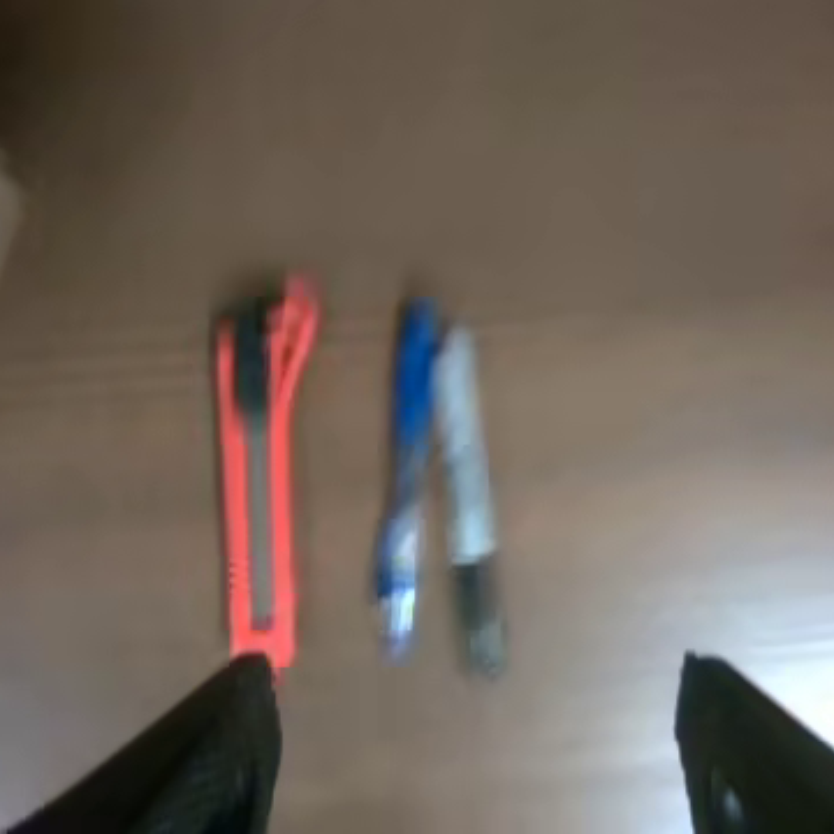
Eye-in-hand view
Question: Working right-to-left across the frame, which of the pens at (466, 476) and the knife at (258, 501) gets handled last, the pens at (466, 476) or the knife at (258, 501)?
Answer: the knife

Question: With x set to the knife at (258, 501)'s center column, would img[:, x:] contain the pens at (466, 476)'s center?
Answer: yes

